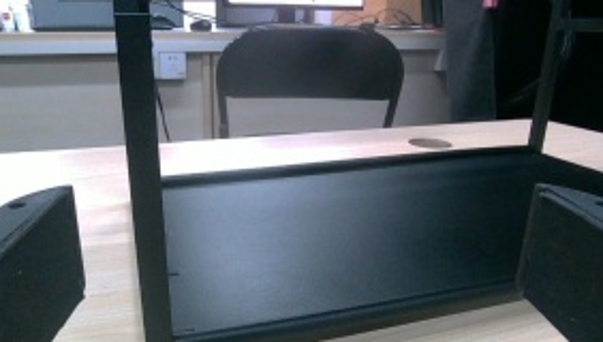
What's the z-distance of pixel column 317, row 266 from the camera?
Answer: 1.0 ft
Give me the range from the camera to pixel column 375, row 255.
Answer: 1.0 ft
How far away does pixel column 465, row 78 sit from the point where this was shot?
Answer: 5.7 ft
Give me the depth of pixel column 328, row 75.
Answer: 4.0 ft
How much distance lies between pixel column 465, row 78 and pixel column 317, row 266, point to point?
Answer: 5.2 ft
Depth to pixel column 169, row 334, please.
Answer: 0.6 ft
